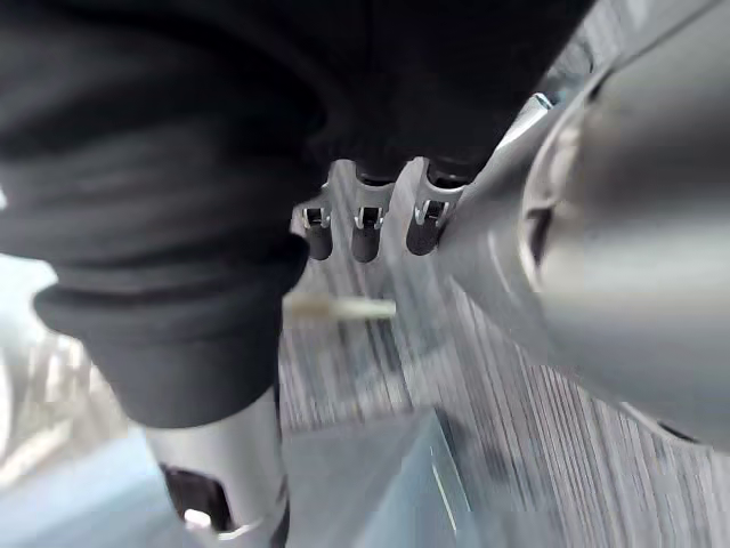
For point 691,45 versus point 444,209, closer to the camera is point 691,45.
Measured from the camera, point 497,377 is 57 centimeters away.
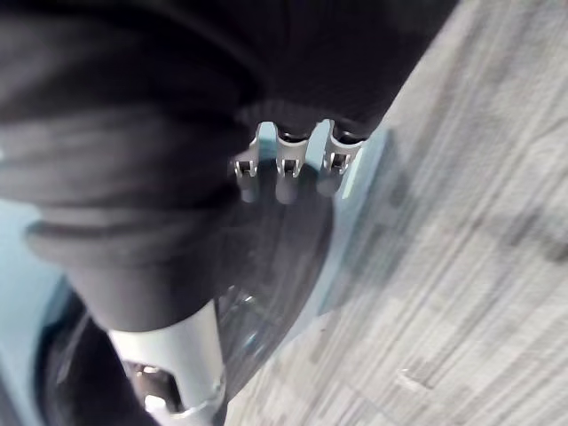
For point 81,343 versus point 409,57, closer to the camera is point 409,57.
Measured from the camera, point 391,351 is 71 centimeters away.
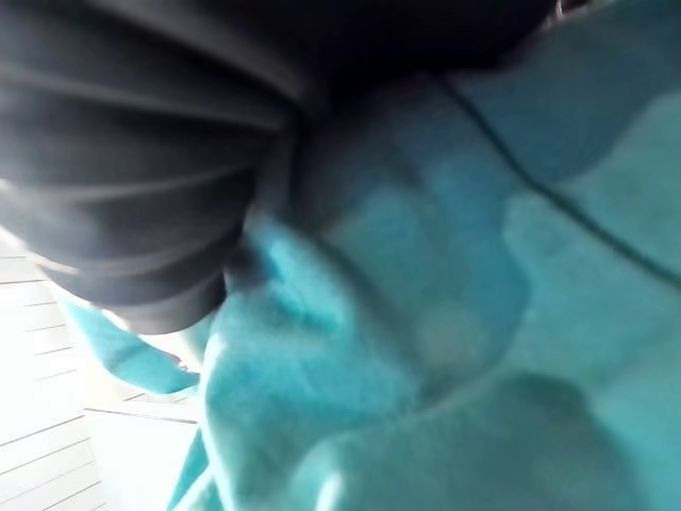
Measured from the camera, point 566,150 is 7 centimeters away.
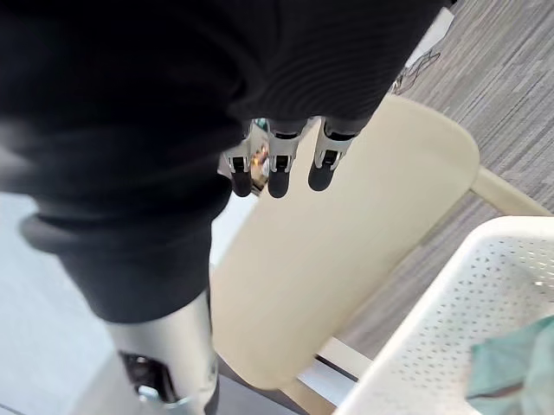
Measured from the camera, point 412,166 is 30 centimeters away.
